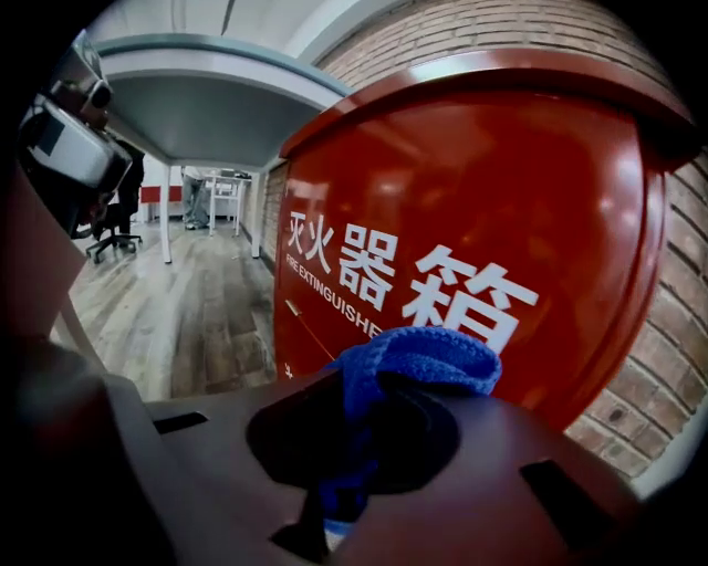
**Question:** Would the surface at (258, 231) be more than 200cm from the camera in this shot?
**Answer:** no

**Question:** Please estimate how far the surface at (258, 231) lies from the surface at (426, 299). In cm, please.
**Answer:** 153.4

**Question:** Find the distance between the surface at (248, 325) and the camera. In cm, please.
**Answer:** 57.2

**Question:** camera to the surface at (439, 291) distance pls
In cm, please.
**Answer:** 6.6

